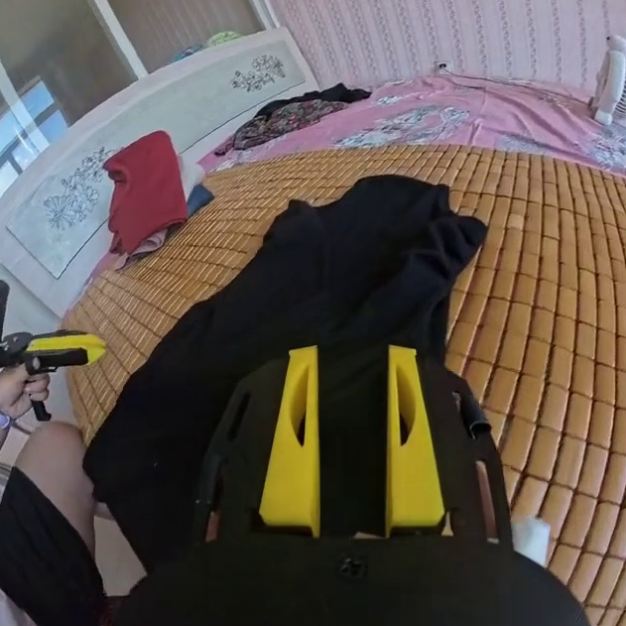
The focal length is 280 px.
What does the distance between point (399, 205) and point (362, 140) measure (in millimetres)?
401

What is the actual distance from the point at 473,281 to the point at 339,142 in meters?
0.606

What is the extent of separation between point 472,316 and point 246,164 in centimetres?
89.2

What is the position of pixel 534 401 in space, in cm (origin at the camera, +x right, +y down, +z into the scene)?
(17.5, 6.6, 16.7)

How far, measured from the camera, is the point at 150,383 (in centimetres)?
34.4

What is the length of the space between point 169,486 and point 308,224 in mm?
378

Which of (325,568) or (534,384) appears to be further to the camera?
(534,384)

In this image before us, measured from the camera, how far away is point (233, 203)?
642mm

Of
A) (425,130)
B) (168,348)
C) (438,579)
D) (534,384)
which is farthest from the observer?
(425,130)

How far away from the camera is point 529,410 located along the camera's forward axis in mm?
164

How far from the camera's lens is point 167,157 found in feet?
2.206

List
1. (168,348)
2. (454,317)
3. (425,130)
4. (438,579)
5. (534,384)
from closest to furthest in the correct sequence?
(438,579) < (534,384) < (454,317) < (168,348) < (425,130)

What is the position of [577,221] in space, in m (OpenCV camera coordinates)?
(0.344, -0.138, 0.252)

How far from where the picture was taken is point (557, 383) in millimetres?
166

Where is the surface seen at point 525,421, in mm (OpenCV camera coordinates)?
(163, 80, 161)

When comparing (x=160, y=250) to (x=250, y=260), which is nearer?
(x=250, y=260)

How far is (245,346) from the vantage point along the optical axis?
31.6cm

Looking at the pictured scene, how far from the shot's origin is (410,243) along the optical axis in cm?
31.8

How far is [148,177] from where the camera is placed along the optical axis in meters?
0.646

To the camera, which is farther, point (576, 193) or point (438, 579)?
point (576, 193)

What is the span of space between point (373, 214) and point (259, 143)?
86.2 centimetres

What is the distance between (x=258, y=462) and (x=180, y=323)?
36.7 cm

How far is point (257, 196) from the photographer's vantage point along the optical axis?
610 millimetres
